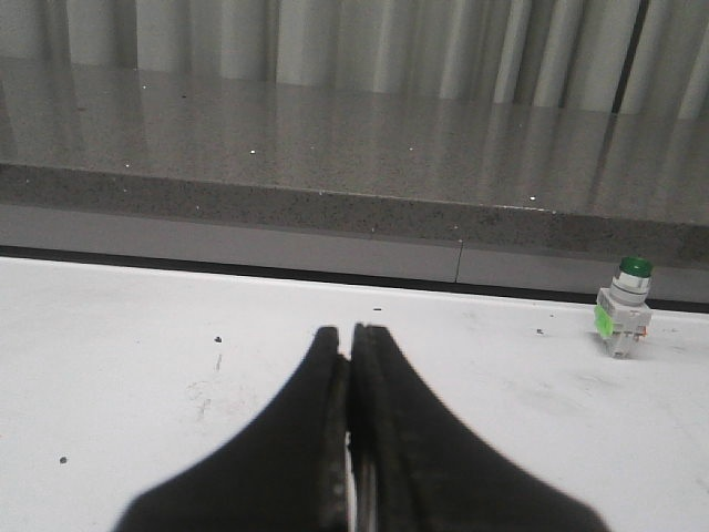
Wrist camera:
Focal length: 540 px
Q: depth from camera for point (332, 433)
A) 38 millimeters
B) 175 millimeters
C) 81 millimeters
D) 377 millimeters
A: C)
Q: How far does the green-capped push button near (624, 306) sit from point (103, 399)?
A) 396 millimeters
B) 238 millimeters
C) 1097 millimeters
D) 659 millimeters
A: A)
Q: What is the true 3D distance from point (314, 452) to point (21, 437)?
A) 338 millimeters
B) 588 millimeters
A: A)
Q: i need the depth for the green-capped push button near (624, 306)
A) 442 millimeters
B) 103 millimeters
C) 50 millimeters
D) 213 millimeters
A: A)
Q: Which would the camera see as farther away: point (11, 347) or point (53, 441)?
A) point (53, 441)
B) point (11, 347)
A: B)
Q: Please tell me whether point (21, 437) or point (314, 452) is farther from the camera.
A) point (21, 437)
B) point (314, 452)
A: A)
Q: depth of point (103, 399)
A) 365 millimeters
B) 238 millimeters
A: A)
